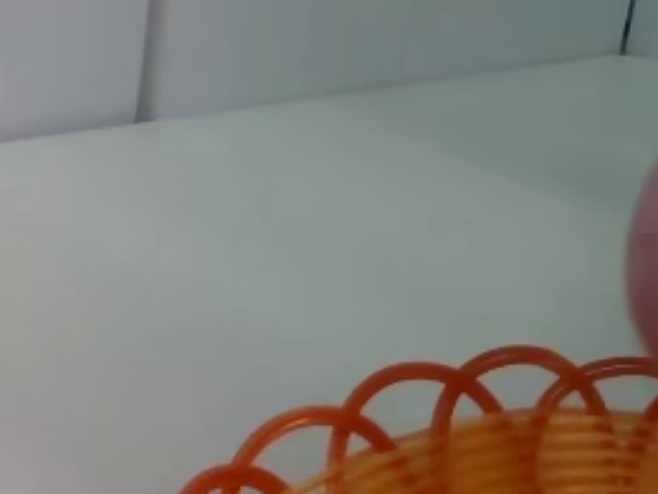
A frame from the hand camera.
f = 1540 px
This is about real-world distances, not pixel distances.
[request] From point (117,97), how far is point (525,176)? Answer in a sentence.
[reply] The direct distance between point (117,97) and point (525,176) works out to 17.4cm.
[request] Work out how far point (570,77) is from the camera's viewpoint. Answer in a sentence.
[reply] The camera sees point (570,77) at a depth of 86.2cm.
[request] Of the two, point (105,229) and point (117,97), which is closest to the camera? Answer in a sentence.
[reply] In this photo, of point (105,229) and point (117,97), the one closer to the camera is point (105,229).
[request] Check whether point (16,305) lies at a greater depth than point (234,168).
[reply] Nope.
